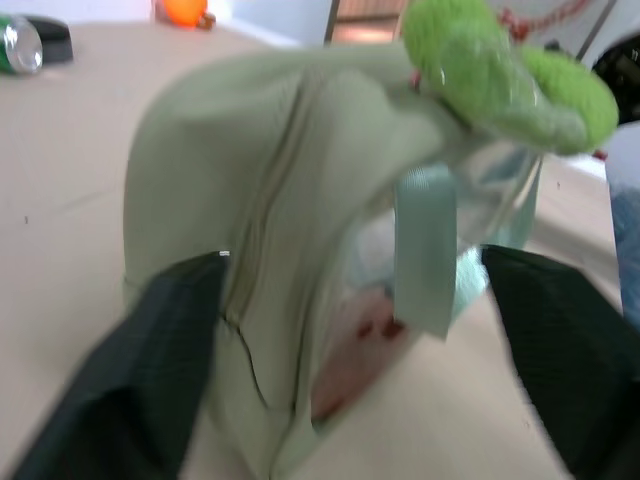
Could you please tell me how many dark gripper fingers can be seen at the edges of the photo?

Two fingers.

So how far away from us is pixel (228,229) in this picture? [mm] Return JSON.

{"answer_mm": 114}

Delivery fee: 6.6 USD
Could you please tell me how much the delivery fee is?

The delivery fee is 6.6 USD.

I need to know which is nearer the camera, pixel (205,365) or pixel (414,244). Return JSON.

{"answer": "pixel (205,365)"}

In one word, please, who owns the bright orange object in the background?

Unknown

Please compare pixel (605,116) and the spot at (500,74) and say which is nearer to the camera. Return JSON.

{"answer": "spot at (500,74)"}

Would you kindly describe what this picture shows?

A pale green bag with a clear window and a fuzzy green item on top sits on a light surface between a gripper's dark fingers.

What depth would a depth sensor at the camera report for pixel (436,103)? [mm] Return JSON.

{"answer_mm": 115}

